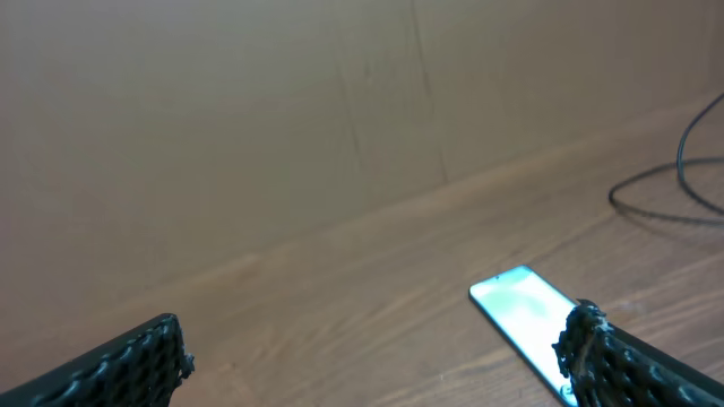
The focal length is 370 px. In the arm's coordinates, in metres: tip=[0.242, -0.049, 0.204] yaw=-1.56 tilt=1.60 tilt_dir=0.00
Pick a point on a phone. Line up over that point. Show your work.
Phone: pixel (526, 306)
Spot straight below the gripper: below the picture
Gap right in the picture ≈ 0.117 m
Gap up in the picture ≈ 0.216 m
Picture right, in the arm's axes = (cos(yaw), sin(yaw)) = (cos(-1.56), sin(-1.56)) = (0.011, -1.000)
Picture up, in the arm's axes = (-sin(yaw), cos(yaw)) = (1.000, 0.011)
Move = gap right × picture right + gap up × picture up = 0.117 × (0.011, -1.000) + 0.216 × (1.000, 0.011) = (0.217, -0.115) m
Target = tip + move = (0.242, -0.049) + (0.217, -0.115) = (0.459, -0.164) m
Length of the move = √(0.217² + (-0.115)²) = 0.246 m
Already lined up (within 0.02 m)? 0.246 ≥ 0.02, so no
